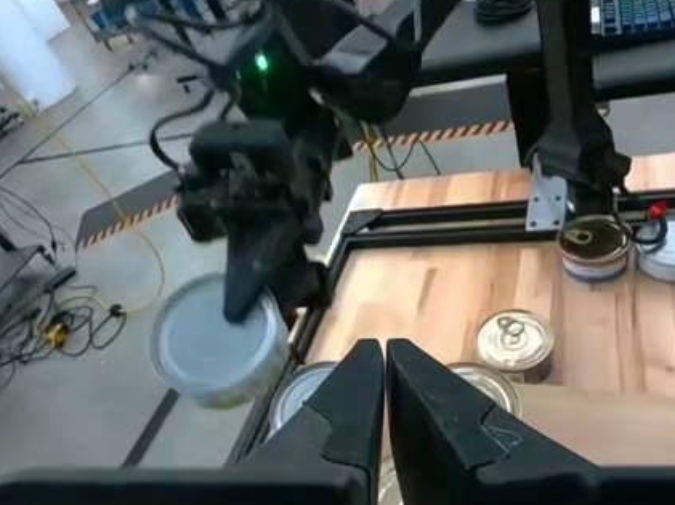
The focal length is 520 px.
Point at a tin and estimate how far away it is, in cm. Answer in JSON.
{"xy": [515, 343], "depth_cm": 58.3}
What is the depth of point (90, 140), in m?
4.456
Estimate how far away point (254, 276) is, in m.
0.323
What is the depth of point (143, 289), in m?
2.585
